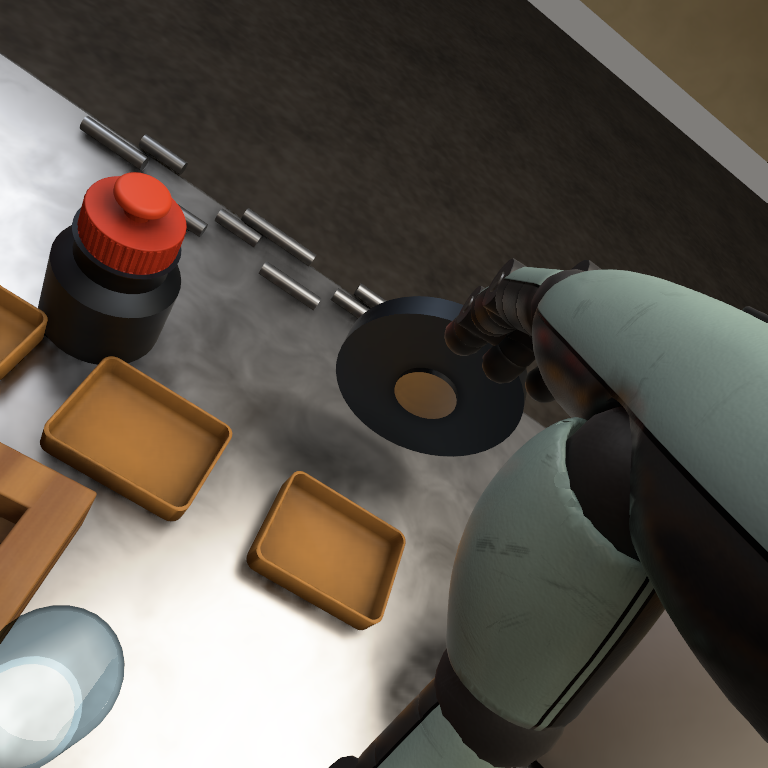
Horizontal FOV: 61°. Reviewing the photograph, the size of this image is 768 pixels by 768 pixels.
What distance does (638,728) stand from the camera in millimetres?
463

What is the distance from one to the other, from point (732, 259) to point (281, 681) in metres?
4.435

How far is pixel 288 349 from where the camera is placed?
2.185 feet

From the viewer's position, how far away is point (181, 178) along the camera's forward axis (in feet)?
2.346

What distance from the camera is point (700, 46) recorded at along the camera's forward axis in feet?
18.110

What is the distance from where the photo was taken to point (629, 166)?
406.5 centimetres

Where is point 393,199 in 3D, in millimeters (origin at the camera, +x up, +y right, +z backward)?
(715, 37, -2528)

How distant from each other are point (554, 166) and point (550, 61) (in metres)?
1.317

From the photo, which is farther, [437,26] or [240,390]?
[437,26]

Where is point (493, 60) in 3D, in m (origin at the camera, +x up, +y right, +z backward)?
(1.894, 0.641, -3.817)

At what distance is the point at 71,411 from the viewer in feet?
1.679

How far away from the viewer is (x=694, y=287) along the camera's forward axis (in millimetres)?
3599

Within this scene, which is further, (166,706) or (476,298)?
(166,706)

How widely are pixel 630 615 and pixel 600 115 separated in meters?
4.770

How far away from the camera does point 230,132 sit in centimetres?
223.0

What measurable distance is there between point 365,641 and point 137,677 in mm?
183

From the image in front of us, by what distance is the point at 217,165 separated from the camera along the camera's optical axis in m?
2.109

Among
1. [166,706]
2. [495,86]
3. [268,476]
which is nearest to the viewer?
[166,706]

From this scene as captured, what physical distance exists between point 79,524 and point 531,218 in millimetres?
2872

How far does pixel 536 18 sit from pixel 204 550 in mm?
5123

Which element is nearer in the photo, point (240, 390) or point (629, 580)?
point (629, 580)

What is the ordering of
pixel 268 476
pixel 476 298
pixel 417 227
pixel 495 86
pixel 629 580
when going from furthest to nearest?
1. pixel 495 86
2. pixel 417 227
3. pixel 268 476
4. pixel 476 298
5. pixel 629 580

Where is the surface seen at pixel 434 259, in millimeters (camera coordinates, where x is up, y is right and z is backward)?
(470, 191, -2460)
